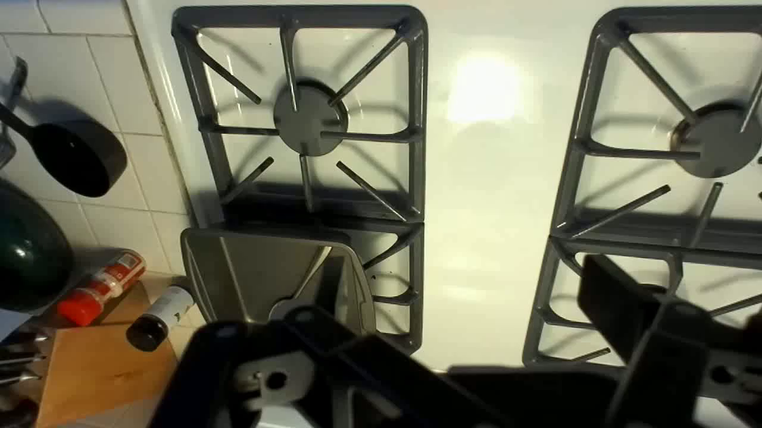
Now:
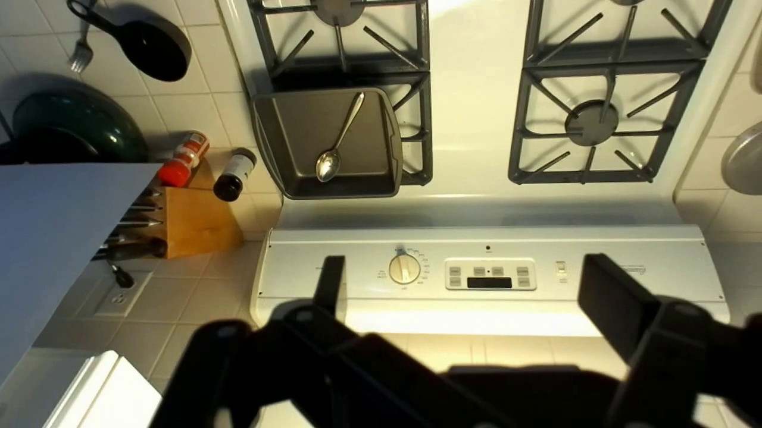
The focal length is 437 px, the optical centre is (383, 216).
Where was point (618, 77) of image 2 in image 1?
[686, 265]
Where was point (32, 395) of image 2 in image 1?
out of view
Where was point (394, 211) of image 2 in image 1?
hidden
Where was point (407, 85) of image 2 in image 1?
[393, 236]
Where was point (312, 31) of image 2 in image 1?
[271, 158]
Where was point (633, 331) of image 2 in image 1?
on the gripper
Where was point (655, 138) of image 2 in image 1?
hidden
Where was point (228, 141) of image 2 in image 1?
[168, 266]
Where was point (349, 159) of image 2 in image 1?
hidden
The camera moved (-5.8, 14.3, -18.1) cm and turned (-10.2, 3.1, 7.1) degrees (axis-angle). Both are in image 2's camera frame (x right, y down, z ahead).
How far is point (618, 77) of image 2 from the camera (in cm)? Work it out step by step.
Match in image 1: (686, 265)
Lens distortion: small
Without the rotation = (686, 265) rotated by (10.2, -3.1, -7.1) degrees = (652, 152)
Disparity in y = 152 - 77 = 75 px
Pixels from centre = 152 - 216 = -64 px
Depth = (focal length * move down - pixels from centre * move ahead) / disparity = (437 * 14.3 - (-64) * (-18.1)) / 75 = (6249.1 - 1158.4) / 75 = 5090.7 / 75 = 67.9 cm
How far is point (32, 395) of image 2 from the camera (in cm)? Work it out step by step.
Match in image 1: out of view, so can't triangulate
Depth by eye ≈ 40.9 cm
